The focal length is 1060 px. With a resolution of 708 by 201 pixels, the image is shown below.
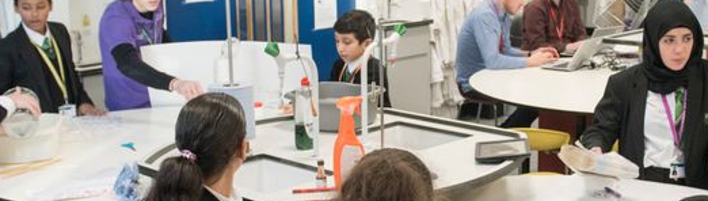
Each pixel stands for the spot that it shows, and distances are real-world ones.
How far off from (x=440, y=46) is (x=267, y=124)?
404 cm

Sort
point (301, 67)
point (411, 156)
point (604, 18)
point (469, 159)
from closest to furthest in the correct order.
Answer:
point (411, 156), point (469, 159), point (301, 67), point (604, 18)

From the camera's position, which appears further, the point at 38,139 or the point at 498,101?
the point at 498,101

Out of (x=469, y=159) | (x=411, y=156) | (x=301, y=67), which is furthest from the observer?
(x=301, y=67)

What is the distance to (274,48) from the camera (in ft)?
12.9

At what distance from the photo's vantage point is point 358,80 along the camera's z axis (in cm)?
508

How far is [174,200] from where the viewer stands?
7.54 ft

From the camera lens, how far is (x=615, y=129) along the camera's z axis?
12.2ft

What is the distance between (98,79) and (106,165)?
223 cm

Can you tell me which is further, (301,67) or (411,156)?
(301,67)

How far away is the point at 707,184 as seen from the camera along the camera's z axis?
3.75m

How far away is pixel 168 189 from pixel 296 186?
0.96 metres

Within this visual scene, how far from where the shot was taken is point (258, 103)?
4.66m

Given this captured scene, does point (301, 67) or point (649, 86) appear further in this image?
point (301, 67)

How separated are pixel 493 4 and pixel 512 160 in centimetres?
283

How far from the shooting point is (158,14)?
4900mm

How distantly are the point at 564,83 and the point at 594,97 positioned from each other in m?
0.41

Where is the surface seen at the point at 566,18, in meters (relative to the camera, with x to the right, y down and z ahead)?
(1.37, -0.53, 6.73)

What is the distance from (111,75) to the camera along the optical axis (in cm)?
486

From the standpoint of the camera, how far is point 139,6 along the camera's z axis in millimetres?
4731

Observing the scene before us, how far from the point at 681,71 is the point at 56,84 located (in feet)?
8.76

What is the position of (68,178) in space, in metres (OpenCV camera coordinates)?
(-0.95, 0.26, 3.59)

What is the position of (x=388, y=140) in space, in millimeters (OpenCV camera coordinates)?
(126, 145, 3816)
